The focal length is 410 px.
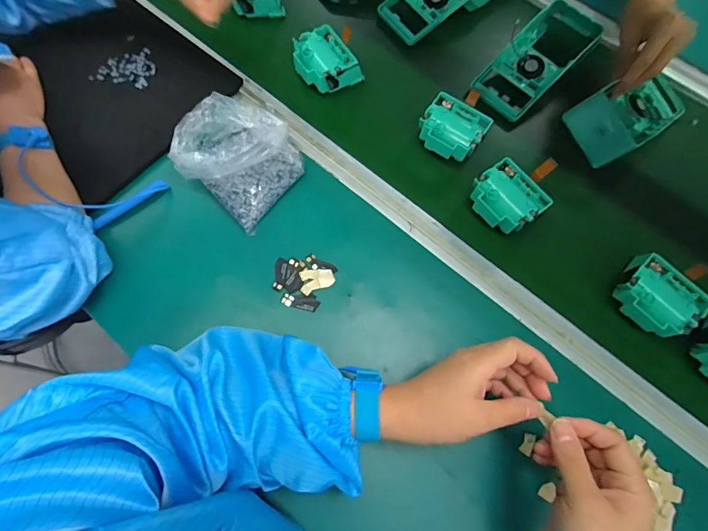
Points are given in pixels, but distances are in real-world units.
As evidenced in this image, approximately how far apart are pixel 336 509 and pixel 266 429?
0.135m

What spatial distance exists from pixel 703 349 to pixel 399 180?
14.08 inches

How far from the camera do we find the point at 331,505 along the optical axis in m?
0.391

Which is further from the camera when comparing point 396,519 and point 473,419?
point 396,519

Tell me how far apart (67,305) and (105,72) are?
0.315 meters

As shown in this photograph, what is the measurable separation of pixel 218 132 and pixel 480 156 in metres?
0.330

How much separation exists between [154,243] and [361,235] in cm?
23.4

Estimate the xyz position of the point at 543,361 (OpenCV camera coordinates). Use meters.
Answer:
(0.154, 0.079, 0.348)

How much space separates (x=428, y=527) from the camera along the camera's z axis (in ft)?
1.284

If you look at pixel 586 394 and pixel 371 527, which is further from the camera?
pixel 586 394

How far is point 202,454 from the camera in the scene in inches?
12.16

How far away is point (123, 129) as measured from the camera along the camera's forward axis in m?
0.483

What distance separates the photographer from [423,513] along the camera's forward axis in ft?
1.296

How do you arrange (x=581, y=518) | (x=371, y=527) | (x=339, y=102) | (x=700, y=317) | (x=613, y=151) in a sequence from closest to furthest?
(x=581, y=518) → (x=371, y=527) → (x=700, y=317) → (x=613, y=151) → (x=339, y=102)

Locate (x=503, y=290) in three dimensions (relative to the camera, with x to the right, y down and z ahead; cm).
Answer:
(16.4, 2.7, 46.8)

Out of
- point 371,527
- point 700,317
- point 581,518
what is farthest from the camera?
point 700,317

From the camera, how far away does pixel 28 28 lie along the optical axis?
502 millimetres

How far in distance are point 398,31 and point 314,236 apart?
34.4cm

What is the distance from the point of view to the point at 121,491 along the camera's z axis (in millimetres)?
223

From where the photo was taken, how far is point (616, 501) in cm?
32.3

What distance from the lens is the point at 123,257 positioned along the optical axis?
1.427 ft

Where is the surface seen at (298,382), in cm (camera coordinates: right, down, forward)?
(-4.7, 9.7, 33.7)

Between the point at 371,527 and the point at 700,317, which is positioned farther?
the point at 700,317
